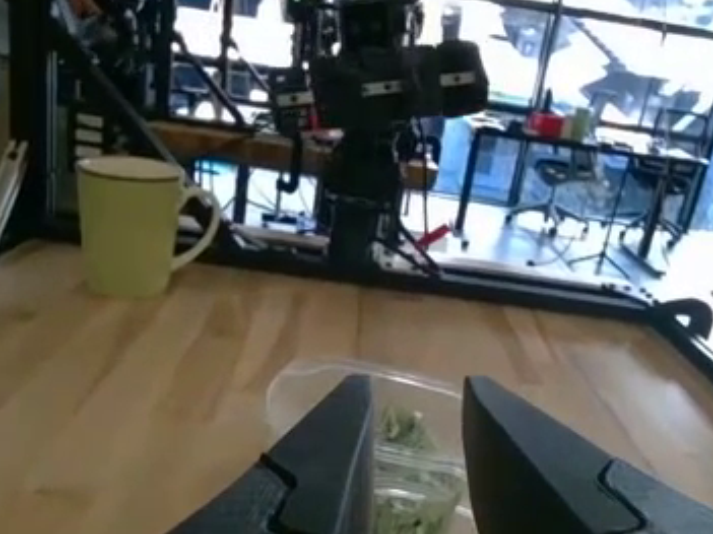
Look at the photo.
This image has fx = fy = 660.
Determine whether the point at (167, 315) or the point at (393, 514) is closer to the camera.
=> point at (393, 514)
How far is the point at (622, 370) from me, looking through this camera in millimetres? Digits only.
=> 629
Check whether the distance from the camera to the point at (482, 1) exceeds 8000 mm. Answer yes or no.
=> No
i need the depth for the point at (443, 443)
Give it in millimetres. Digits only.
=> 440
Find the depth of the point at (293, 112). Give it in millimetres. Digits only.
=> 573
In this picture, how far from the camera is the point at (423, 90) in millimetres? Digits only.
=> 564
